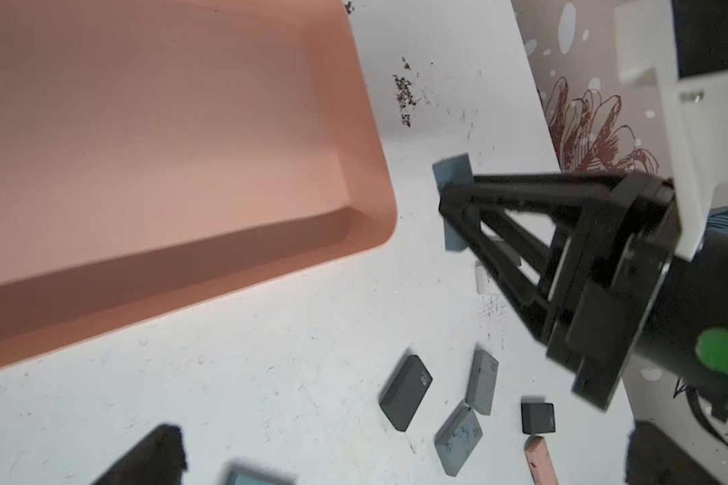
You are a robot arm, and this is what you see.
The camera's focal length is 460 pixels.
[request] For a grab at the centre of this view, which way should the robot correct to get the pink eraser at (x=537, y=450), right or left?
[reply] right
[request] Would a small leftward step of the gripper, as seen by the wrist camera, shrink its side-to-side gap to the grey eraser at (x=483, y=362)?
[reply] no
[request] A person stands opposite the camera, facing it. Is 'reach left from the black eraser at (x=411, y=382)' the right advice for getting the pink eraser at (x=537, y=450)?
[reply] yes
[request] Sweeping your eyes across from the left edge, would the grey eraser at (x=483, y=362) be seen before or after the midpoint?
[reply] after
